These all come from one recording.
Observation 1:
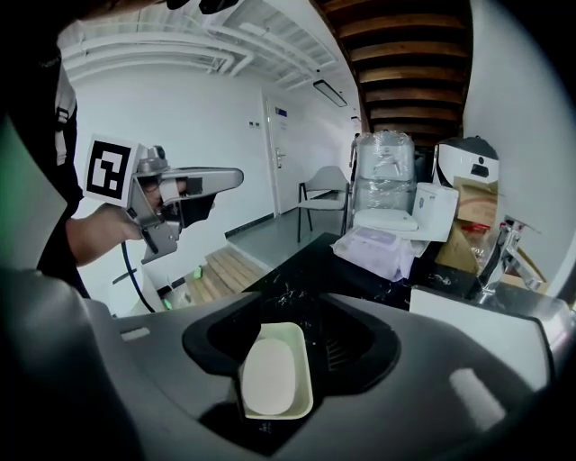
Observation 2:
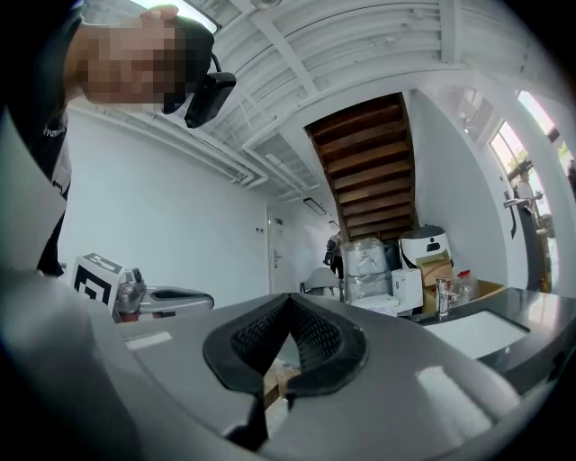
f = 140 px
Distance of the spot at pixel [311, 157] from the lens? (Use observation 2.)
1.93 meters.
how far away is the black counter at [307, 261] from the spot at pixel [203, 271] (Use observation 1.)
1.68 meters.
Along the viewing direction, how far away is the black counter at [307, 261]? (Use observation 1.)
0.33 meters.
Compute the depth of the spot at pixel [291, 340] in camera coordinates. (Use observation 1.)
0.16 meters.
